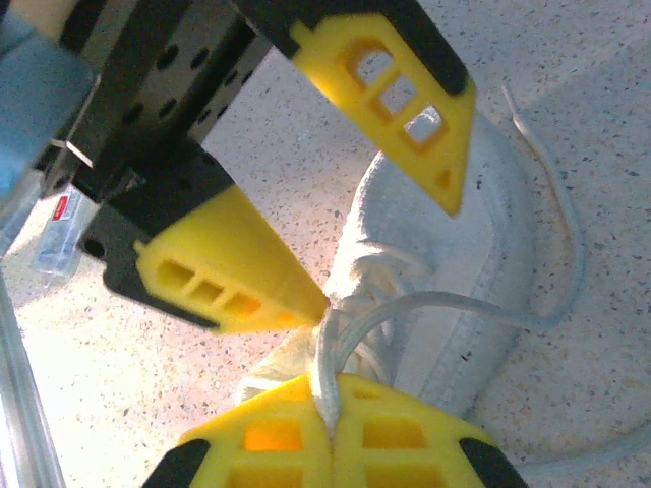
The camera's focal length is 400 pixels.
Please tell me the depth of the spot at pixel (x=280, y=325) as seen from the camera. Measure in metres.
About 0.13 m from the camera.
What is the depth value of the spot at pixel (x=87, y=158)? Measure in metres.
Roughly 0.10 m.
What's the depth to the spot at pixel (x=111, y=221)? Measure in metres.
0.11 m, roughly.
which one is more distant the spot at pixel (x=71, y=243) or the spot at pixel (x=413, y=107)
The spot at pixel (x=71, y=243) lies farther out.
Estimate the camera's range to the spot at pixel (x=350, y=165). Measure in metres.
0.26 m.
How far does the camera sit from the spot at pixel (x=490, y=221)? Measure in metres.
0.18 m, roughly.
